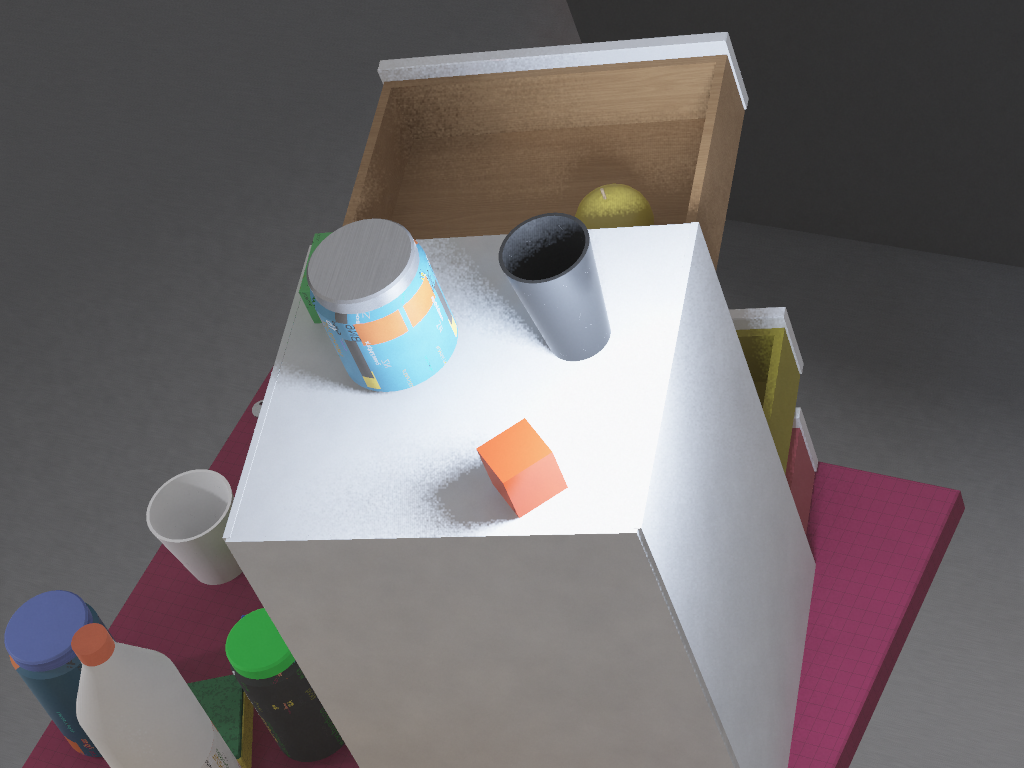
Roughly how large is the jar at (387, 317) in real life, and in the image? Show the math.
Actual size: about 12.7 cm
Opposite edges: (343, 227), (420, 382)
Apparent size = sqrt((420 - 343)^2 + (382 - 227)^2) = 173 px
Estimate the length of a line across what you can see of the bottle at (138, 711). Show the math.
Actual size: about 8.6 cm
Opposite edges: (93, 742), (184, 681)
Apparent size = sqrt((184 - 93)^2 + (742 - 681)^2) = 110 px
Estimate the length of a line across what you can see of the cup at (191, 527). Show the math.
Actual size: about 9.9 cm
Opposite edges: (185, 472), (198, 579)
Apparent size = sqrt((198 - 185)^2 + (579 - 472)^2) = 108 px
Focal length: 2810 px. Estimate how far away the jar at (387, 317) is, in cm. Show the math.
Depth = focal length * actual size / apparent size = 2810 * 12.7 / 173 = 206.3 cm
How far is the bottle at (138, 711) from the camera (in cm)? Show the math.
Depth = focal length * actual size / apparent size = 2810 * 8.6 / 110 = 219.7 cm
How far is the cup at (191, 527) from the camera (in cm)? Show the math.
Depth = focal length * actual size / apparent size = 2810 * 9.9 / 108 = 257.6 cm
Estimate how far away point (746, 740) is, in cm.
217.8
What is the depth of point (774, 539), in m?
2.288
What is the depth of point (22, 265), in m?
4.246
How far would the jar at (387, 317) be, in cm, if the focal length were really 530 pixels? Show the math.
Depth = focal length * actual size / apparent size = 530 * 12.7 / 173 = 38.9 cm
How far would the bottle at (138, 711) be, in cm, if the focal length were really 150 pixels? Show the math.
Depth = focal length * actual size / apparent size = 150 * 8.6 / 110 = 11.7 cm
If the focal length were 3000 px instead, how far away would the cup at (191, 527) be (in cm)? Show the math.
Depth = focal length * actual size / apparent size = 3000 * 9.9 / 108 = 275.0 cm
